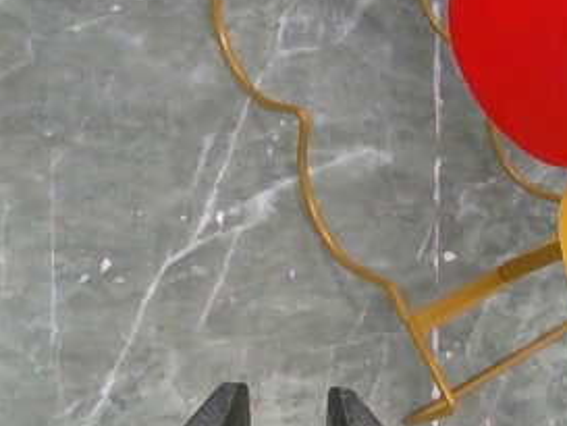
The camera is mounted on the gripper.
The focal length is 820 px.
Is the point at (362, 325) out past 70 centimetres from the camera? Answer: no
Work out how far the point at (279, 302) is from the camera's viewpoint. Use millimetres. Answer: 429
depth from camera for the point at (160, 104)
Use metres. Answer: 0.440
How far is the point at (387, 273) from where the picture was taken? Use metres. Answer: 0.463
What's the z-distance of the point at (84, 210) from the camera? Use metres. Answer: 0.403
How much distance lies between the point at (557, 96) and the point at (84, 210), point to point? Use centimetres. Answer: 23.5
